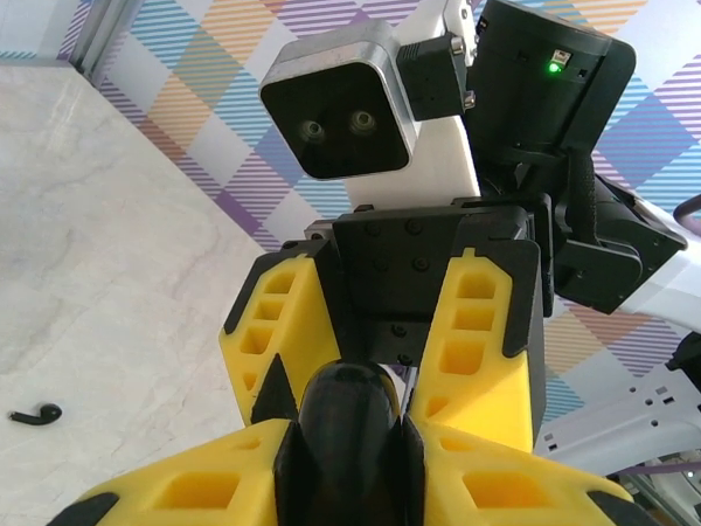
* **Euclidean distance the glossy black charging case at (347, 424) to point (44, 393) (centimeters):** 38.4
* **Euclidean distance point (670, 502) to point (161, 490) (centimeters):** 129.6
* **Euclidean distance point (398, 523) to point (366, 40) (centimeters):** 12.0
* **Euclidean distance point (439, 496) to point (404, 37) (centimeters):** 12.2
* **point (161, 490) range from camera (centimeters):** 6.1
